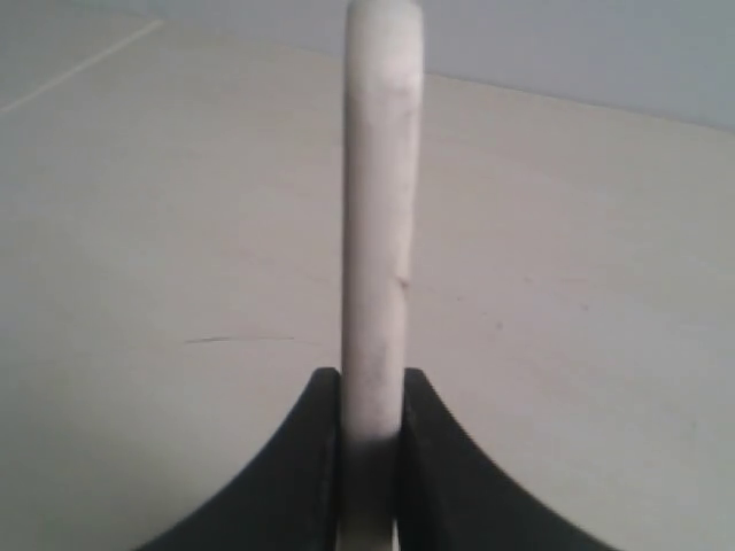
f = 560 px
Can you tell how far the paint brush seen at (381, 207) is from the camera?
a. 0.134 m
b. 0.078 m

b

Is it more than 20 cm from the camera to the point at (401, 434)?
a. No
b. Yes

a

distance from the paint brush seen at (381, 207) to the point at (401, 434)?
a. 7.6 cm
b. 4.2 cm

b

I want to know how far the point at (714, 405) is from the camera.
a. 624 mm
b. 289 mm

b

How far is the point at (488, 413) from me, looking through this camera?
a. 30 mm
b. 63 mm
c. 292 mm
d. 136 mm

c

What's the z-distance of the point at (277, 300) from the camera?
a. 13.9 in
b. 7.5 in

a

